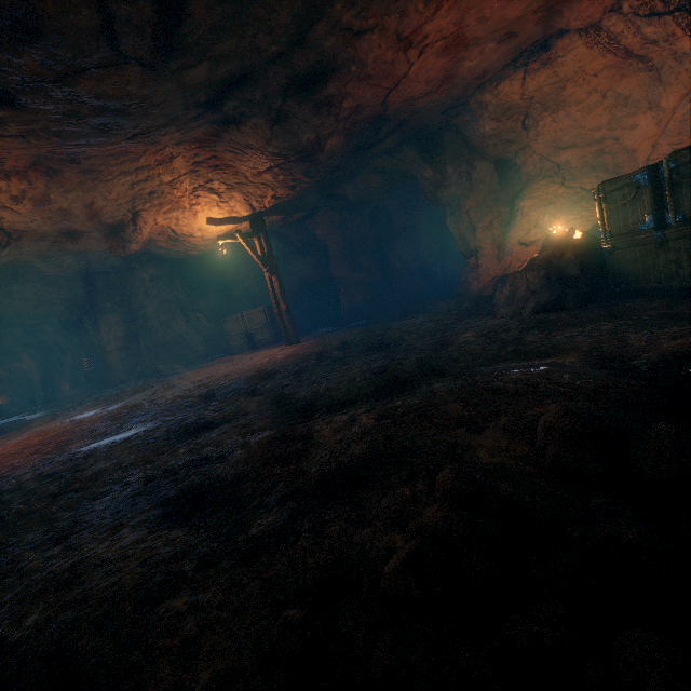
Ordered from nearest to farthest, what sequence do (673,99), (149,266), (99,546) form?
(99,546) → (673,99) → (149,266)

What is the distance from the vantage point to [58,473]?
4.17m

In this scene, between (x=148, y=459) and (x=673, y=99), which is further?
(x=673, y=99)

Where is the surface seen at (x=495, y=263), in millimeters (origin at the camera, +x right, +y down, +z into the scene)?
(4612, -2514, 10656)

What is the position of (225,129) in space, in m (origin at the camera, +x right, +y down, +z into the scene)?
(-2.48, -4.46, 7.11)

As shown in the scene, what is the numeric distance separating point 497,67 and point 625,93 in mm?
2768

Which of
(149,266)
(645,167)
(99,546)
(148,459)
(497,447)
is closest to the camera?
(497,447)

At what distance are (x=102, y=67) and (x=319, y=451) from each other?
5.11 metres

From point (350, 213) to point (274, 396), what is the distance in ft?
37.6

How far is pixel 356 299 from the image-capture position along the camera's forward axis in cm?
1529

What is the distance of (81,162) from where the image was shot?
7367 millimetres

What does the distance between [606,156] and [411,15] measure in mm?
6543

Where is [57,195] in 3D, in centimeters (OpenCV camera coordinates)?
(-683, -355, 820)

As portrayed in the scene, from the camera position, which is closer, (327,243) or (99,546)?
(99,546)

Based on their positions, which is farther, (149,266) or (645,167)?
(149,266)

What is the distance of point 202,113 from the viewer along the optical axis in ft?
20.9

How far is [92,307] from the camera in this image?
53.0 ft

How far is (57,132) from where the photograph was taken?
5.46 m

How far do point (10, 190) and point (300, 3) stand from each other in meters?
7.31

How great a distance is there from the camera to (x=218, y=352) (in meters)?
17.6

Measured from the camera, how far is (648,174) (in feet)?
15.5

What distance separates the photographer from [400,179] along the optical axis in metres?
12.7

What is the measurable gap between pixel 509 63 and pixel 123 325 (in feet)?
57.9
